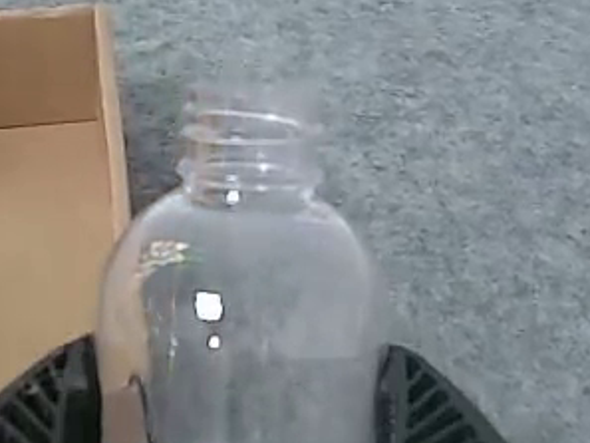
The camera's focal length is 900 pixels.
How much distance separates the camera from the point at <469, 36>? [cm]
It's about 30.3 cm away.
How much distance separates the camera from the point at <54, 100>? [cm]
It's about 26.2 cm away.
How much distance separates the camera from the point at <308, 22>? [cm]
It's about 30.4 cm away.
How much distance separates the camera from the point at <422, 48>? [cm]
It's about 29.9 cm away.
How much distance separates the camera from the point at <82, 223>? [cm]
It's about 24.6 cm away.
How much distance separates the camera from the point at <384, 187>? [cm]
It's about 26.2 cm away.
